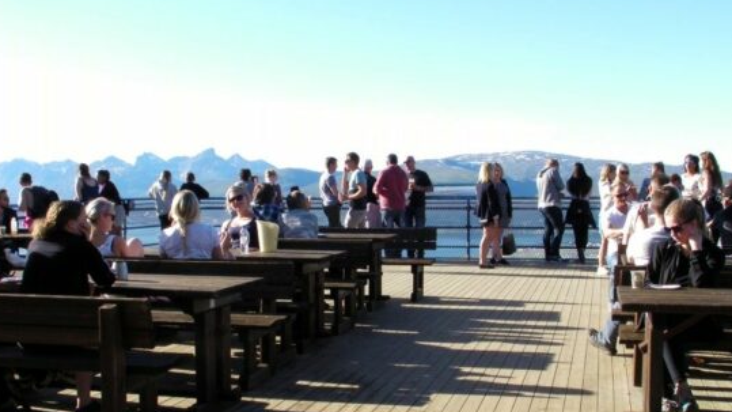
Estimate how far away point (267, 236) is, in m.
7.883
